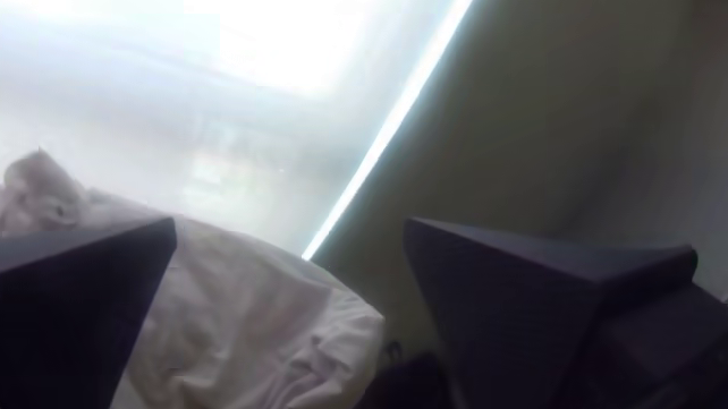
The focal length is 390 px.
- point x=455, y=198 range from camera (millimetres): 627
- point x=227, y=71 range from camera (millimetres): 467
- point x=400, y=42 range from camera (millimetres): 539
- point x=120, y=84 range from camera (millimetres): 411
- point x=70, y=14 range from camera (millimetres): 322
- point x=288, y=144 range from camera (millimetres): 587
